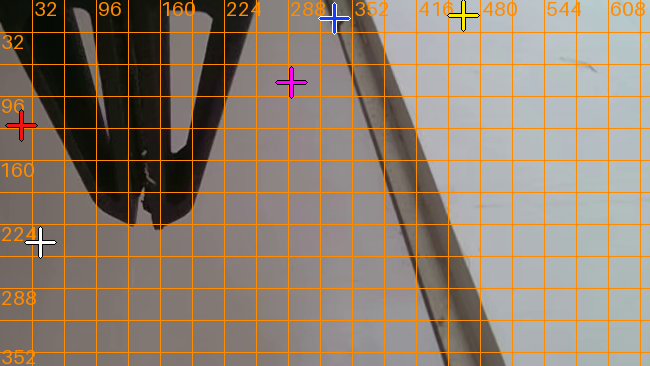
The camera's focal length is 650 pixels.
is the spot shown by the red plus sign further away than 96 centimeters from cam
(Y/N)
N
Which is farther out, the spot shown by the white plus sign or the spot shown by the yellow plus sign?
the spot shown by the yellow plus sign
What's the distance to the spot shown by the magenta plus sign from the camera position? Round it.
77 centimeters
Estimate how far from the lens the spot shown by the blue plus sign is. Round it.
86 centimeters
